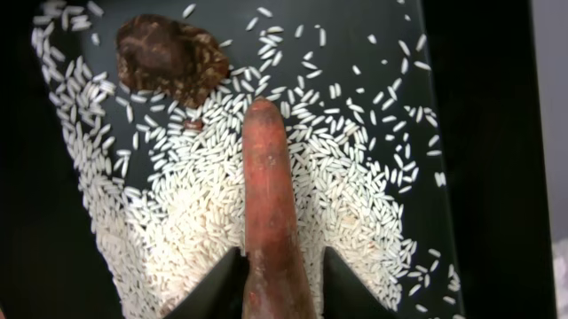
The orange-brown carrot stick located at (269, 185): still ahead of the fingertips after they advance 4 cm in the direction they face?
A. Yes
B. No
B
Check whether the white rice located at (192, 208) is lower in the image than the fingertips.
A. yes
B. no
B
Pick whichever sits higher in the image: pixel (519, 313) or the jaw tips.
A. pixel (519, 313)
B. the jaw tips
B
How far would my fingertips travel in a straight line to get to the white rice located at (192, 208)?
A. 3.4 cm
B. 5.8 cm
B
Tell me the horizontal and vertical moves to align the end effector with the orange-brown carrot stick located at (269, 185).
Left: 0.5 cm; up: 1.5 cm.
